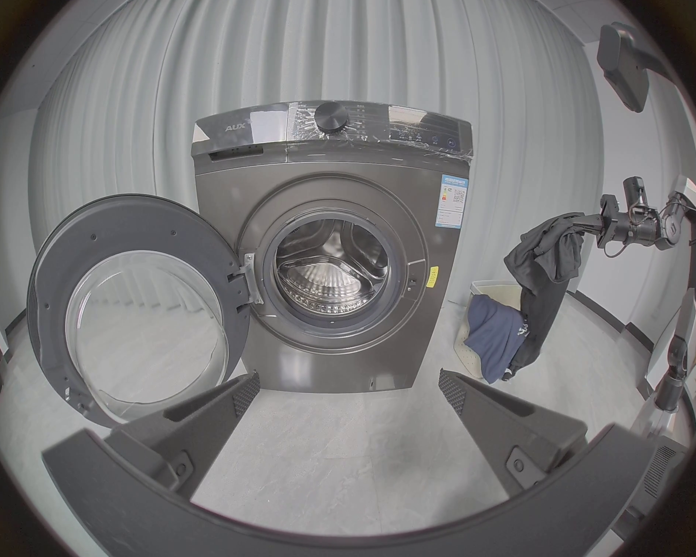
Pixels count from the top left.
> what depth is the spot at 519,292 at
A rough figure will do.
77 centimeters
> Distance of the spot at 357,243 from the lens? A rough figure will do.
71 centimeters
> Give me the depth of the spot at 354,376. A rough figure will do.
59 centimeters
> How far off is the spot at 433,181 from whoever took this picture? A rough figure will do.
35 centimeters
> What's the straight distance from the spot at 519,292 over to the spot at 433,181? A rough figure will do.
86 centimeters
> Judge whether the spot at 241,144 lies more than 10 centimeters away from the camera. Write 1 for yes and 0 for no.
1
